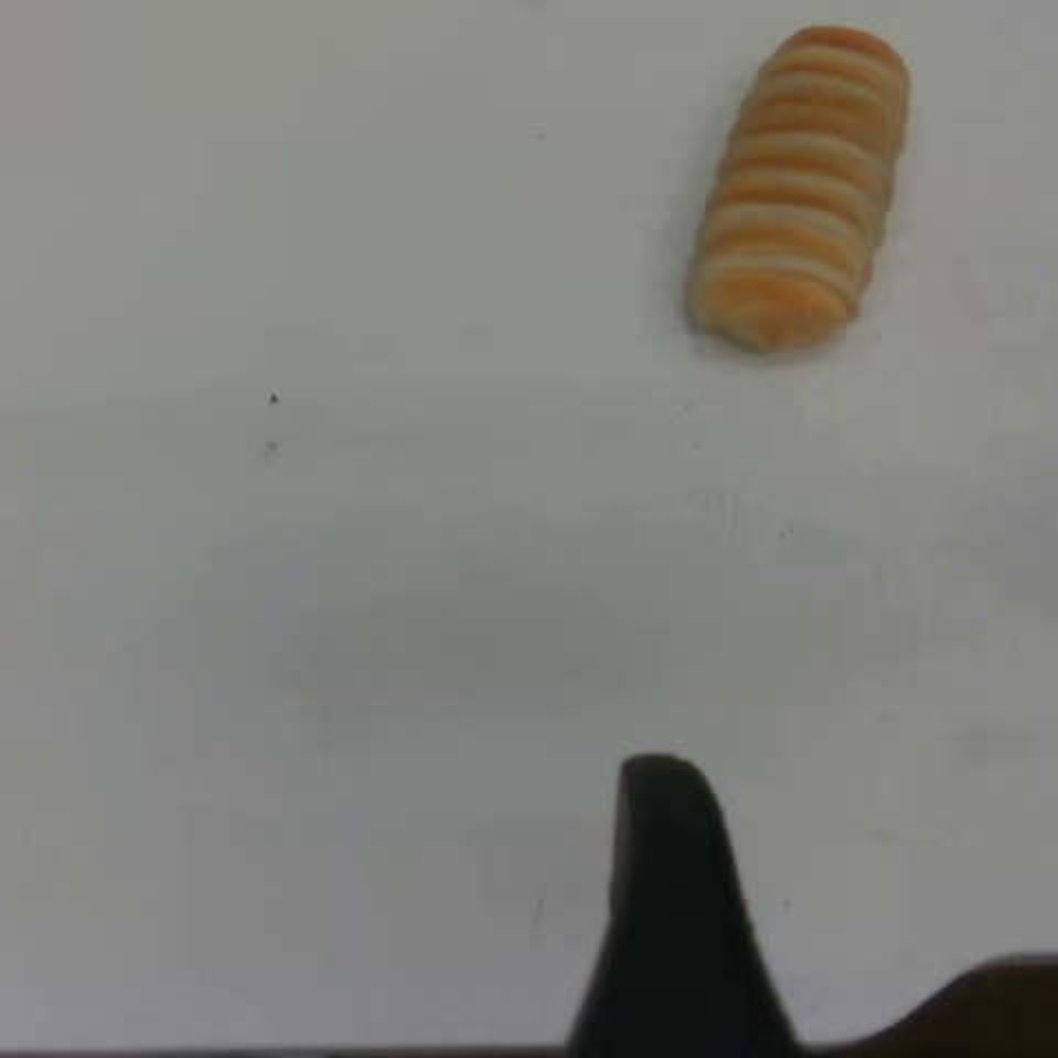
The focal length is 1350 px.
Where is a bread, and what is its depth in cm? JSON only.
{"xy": [792, 225], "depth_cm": 49.1}
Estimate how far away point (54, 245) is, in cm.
55.5
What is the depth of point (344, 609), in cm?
47.3
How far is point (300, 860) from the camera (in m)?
0.43
